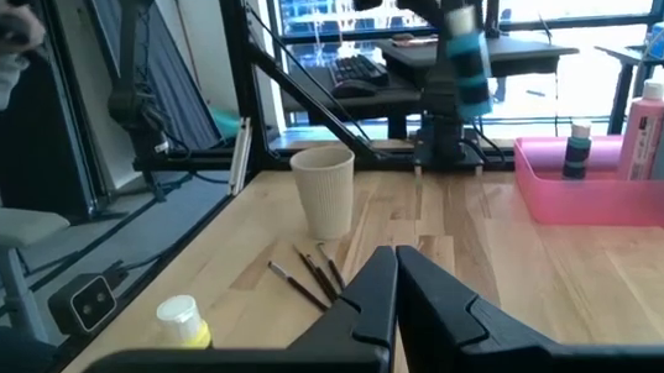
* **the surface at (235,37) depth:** 0.695 m
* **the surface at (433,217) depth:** 0.564 m
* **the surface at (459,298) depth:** 0.071 m
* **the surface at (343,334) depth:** 0.060 m
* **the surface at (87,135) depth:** 2.605 m
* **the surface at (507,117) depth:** 3.413 m
